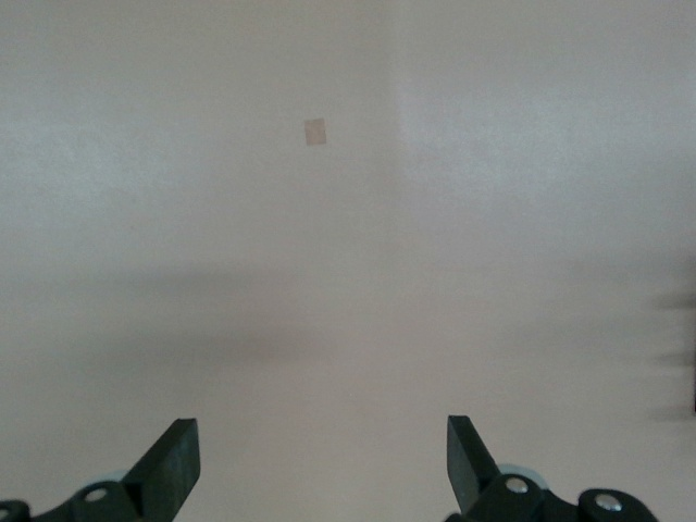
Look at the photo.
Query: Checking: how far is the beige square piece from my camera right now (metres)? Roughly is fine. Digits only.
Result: 0.50
